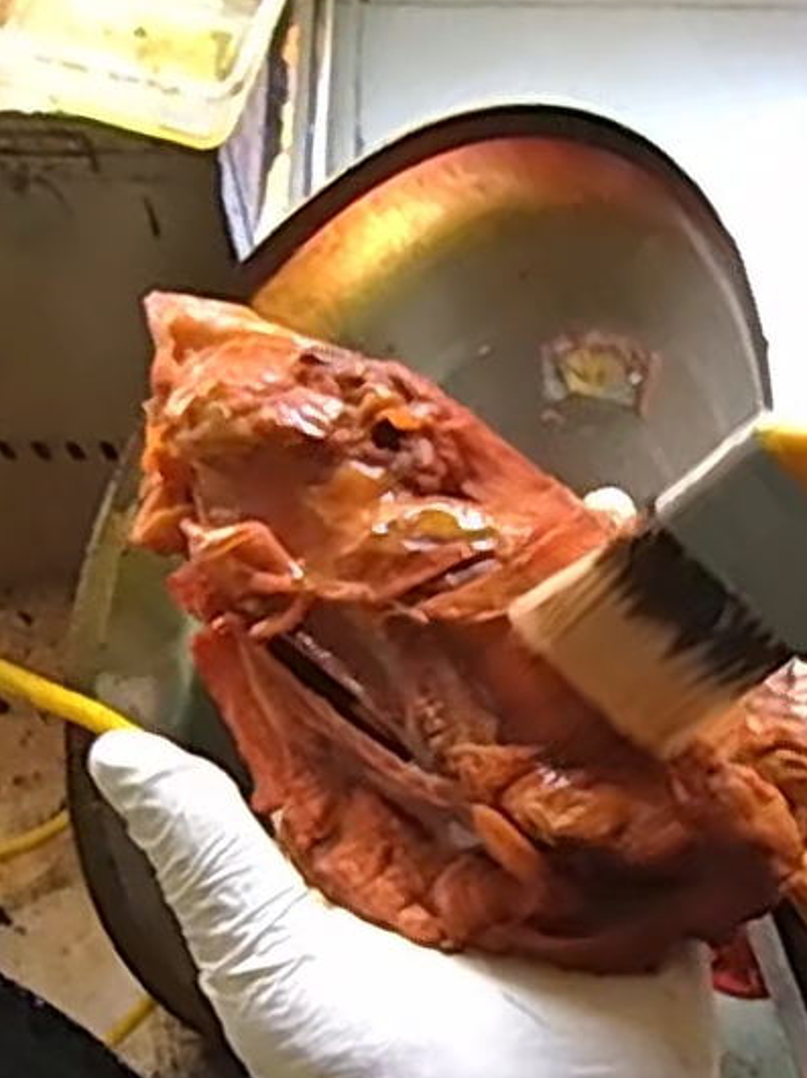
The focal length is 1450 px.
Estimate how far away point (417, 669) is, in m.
0.300
